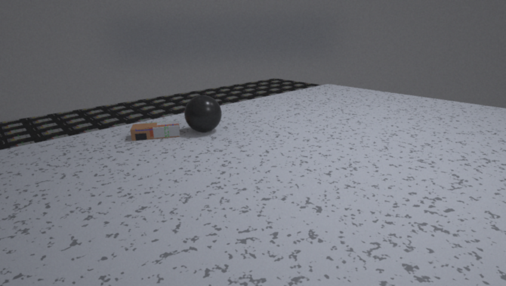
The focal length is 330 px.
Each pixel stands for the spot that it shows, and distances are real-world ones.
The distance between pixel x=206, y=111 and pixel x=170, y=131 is 0.072 meters.
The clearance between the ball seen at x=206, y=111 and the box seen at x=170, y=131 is 0.013 meters.
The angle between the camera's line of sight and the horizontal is 20 degrees.
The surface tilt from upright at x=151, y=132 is 0 degrees.
